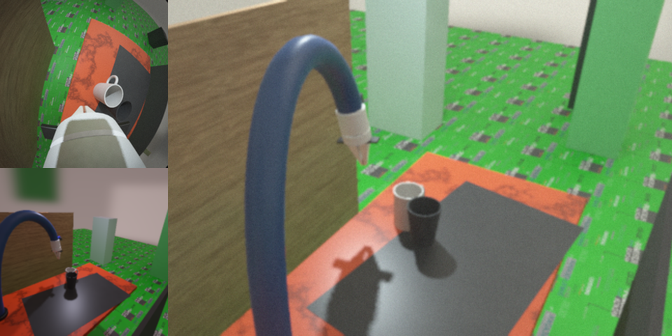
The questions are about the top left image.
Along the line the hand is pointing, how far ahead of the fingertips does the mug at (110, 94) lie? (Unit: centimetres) 15.1 centimetres
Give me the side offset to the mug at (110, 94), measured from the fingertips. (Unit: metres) 0.127 metres to the right
